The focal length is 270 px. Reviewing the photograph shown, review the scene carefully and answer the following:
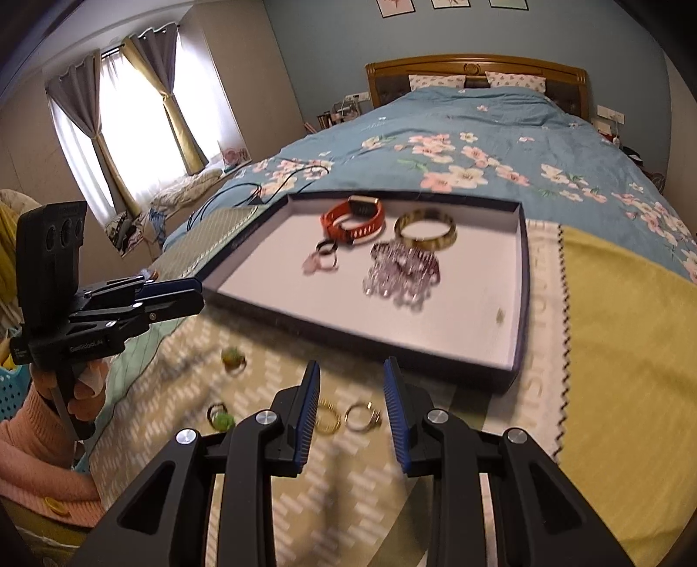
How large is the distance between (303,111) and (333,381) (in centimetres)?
307.5

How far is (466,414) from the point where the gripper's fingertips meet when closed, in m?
0.070

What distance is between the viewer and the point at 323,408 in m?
0.158

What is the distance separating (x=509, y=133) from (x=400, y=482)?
1136mm

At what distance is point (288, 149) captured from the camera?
1.139 m

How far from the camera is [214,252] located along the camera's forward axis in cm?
35.0

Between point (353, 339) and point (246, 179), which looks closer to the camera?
point (353, 339)

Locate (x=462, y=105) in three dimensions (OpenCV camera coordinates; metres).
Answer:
(0.653, -1.143, 1.144)

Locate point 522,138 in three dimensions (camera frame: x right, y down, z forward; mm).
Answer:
(645, -612, 706)

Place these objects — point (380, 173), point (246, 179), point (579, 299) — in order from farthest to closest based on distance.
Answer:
point (246, 179) > point (380, 173) > point (579, 299)

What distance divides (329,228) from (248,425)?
23.0cm

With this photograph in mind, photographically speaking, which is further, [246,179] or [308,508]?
[246,179]

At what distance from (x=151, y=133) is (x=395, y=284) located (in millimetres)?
2683

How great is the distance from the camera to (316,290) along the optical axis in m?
0.235

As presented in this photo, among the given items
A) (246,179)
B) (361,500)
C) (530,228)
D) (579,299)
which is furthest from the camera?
(246,179)

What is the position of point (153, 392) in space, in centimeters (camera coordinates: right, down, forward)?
(-18.8, 8.6, 19.5)

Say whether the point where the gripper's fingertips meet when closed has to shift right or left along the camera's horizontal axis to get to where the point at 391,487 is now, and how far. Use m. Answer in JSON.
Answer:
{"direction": "right", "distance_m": 0.021}

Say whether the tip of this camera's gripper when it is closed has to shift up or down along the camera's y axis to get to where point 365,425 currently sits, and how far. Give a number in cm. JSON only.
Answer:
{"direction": "down", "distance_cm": 3.5}

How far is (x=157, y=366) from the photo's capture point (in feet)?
0.713

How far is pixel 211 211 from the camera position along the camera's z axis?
83.4cm

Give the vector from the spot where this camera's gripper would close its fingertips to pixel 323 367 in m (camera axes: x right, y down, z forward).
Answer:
(-0.020, 0.008, 0.051)

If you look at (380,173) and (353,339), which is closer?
(353,339)

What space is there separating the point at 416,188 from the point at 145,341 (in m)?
0.492

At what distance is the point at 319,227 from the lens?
0.313m

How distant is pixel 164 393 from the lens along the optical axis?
0.630 ft

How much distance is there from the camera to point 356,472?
0.411 feet

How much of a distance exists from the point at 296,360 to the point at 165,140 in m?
2.687
